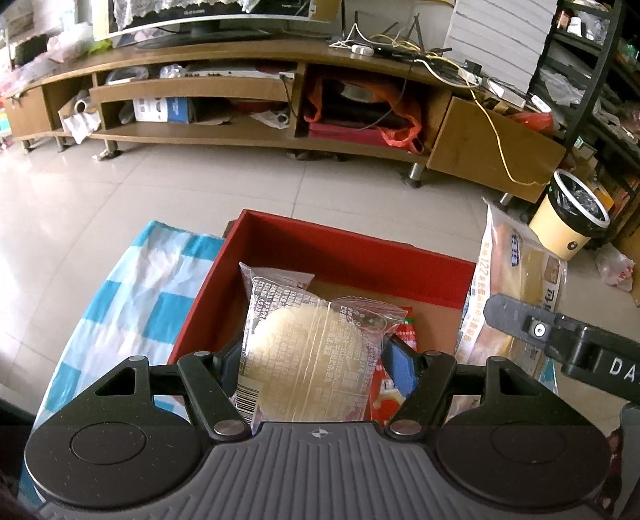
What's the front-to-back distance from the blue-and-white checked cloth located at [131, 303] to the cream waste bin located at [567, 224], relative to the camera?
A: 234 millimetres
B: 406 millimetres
B
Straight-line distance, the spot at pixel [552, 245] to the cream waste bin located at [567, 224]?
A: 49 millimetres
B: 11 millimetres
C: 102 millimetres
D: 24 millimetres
C
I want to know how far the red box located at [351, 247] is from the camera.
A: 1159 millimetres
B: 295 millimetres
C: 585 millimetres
B
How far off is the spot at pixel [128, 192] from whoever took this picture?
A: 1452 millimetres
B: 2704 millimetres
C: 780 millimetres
C
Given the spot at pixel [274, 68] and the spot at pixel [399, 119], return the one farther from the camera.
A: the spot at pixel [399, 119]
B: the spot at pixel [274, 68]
A
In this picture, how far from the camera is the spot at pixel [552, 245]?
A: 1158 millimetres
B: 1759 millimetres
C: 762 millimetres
C
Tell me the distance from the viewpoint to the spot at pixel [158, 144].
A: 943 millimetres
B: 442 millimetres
A
